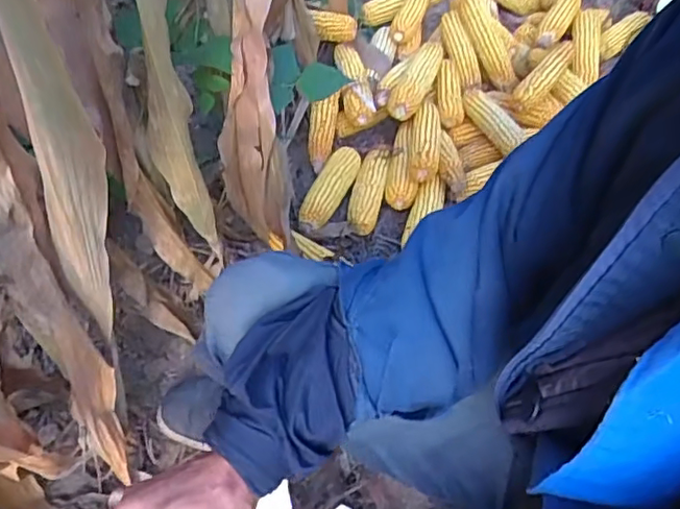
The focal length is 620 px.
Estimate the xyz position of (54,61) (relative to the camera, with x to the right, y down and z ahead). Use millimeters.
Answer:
(-204, -138, 445)

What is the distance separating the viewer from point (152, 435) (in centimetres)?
90.2

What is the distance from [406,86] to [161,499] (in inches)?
38.21

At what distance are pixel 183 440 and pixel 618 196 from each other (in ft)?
2.517

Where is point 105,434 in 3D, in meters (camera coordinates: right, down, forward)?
(-0.291, 0.224, 0.775)

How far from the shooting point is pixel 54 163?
0.524m

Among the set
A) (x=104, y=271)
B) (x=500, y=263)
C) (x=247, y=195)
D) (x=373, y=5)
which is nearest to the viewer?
(x=500, y=263)

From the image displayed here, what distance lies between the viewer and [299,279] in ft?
1.634

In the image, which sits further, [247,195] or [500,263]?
[247,195]

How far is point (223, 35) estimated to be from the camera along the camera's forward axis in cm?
87.5

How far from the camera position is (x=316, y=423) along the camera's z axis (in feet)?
1.377

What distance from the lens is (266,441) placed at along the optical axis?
41.4 cm

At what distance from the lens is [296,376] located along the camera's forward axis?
1.405ft

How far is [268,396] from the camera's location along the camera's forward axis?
16.35 inches

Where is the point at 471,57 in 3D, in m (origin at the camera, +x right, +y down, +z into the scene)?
(0.276, -0.412, 1.306)

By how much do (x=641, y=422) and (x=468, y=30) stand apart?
1233 millimetres

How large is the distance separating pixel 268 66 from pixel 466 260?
546 mm

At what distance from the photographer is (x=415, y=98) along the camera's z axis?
1.208 metres

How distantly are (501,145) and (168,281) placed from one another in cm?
65.5

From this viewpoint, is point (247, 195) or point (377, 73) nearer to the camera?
point (247, 195)

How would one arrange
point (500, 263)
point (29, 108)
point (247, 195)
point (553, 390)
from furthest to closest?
point (247, 195) > point (29, 108) > point (500, 263) > point (553, 390)

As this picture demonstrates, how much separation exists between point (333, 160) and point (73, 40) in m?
0.647
